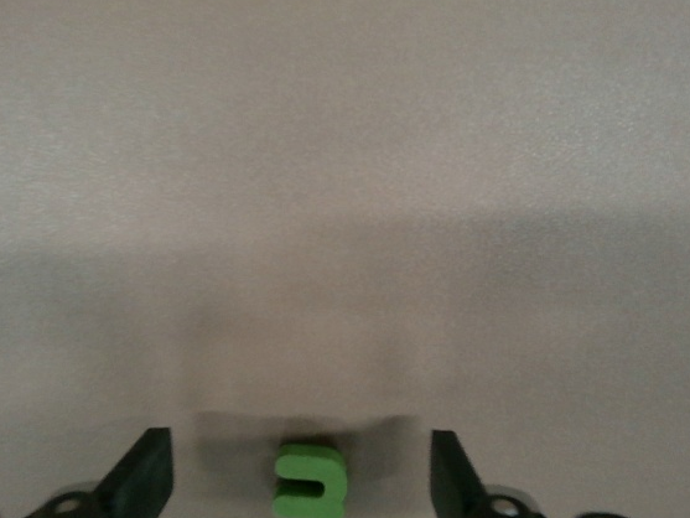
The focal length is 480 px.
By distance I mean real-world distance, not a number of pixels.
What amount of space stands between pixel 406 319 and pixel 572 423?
0.227 feet

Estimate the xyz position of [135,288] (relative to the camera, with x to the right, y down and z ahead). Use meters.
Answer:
(-0.068, 0.009, 0.153)

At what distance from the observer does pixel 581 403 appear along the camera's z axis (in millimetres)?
164

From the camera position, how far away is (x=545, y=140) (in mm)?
156

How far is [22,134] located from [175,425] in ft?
0.344

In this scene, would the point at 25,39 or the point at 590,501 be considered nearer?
the point at 25,39

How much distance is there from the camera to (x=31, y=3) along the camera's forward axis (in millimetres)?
145

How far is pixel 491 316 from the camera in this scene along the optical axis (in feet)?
0.525

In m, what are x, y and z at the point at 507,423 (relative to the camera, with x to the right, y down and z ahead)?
(0.056, 0.056, 0.163)

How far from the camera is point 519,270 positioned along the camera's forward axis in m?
0.159

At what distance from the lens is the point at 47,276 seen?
151 mm

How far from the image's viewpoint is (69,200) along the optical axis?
0.150 metres

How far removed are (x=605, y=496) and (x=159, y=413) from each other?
15.8 centimetres

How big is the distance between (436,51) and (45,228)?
0.136 meters

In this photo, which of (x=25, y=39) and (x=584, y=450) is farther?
(x=584, y=450)

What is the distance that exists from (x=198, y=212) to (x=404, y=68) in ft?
0.258

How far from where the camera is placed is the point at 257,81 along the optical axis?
0.150m

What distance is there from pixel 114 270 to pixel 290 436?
3.15 inches

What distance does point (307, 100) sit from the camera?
15.1 cm

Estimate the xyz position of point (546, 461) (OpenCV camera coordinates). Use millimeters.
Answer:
(70, 71, 165)
